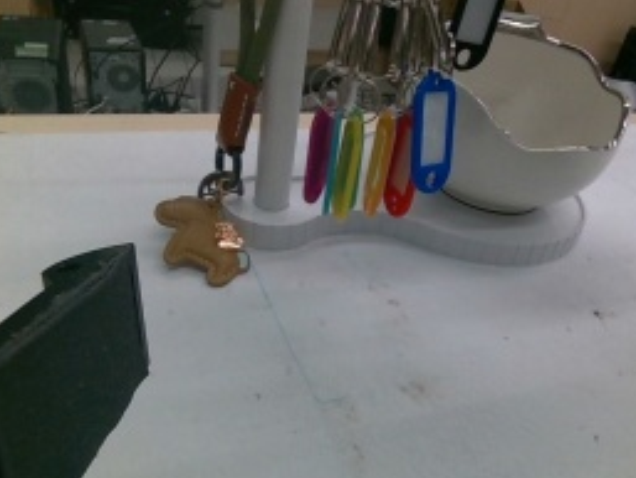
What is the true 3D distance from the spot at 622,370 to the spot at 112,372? 247 millimetres
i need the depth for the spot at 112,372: 81 millimetres
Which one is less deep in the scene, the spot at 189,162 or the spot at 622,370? the spot at 622,370
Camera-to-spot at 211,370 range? 218 millimetres
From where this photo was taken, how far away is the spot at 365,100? 217 millimetres
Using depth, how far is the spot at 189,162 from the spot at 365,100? 179 millimetres
